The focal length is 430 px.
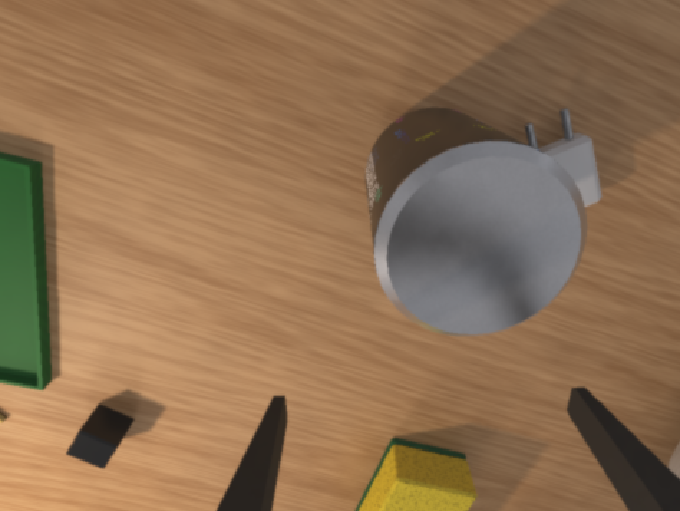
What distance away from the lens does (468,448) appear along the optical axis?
1.097 ft

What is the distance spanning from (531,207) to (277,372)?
22.3cm

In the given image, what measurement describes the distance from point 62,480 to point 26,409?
7.7 centimetres

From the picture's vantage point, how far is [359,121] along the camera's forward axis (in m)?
0.233

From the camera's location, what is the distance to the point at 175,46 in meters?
0.221

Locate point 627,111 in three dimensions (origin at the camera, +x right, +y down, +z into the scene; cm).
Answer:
(15.6, -7.8, 22.7)

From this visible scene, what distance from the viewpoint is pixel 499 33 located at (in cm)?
21.4

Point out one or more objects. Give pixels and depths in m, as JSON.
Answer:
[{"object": "charger", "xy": [573, 157], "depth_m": 0.223}, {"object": "can", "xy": [469, 223], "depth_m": 0.139}, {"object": "sponge", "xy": [412, 504], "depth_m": 0.305}, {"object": "cube", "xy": [99, 437], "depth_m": 0.300}]

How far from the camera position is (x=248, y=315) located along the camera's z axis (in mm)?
286

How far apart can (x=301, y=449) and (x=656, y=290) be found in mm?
281

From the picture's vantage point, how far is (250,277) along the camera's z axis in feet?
0.900

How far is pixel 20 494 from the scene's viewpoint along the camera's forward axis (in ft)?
1.194

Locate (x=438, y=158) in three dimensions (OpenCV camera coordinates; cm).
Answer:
(3.1, -3.0, 13.4)

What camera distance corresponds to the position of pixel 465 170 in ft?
0.434

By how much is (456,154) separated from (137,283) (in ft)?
0.739
